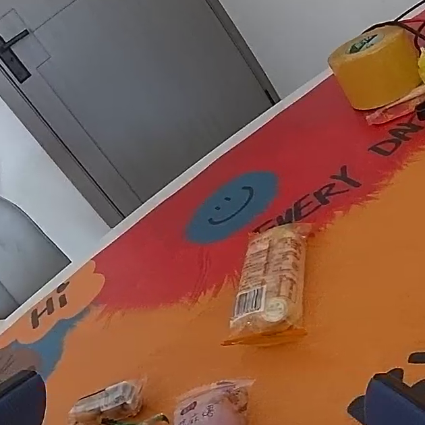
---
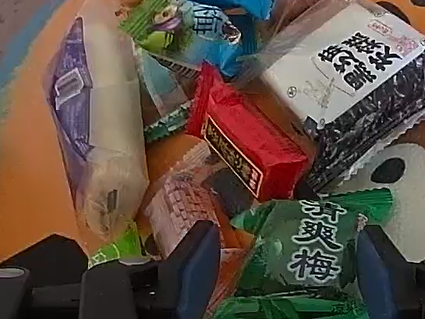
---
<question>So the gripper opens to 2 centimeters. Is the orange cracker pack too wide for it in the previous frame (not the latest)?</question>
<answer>Yes</answer>
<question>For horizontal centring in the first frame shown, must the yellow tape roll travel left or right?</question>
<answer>left</answer>
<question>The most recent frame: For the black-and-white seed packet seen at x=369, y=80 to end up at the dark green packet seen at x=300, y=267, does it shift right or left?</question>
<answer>left</answer>
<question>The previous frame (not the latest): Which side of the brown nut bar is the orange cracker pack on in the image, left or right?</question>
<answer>right</answer>
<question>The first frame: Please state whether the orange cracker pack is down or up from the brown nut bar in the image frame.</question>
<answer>up</answer>
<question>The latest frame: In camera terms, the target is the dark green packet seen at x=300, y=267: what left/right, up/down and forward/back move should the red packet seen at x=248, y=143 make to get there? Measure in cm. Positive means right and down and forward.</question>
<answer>1.7, 3.1, -4.6</answer>
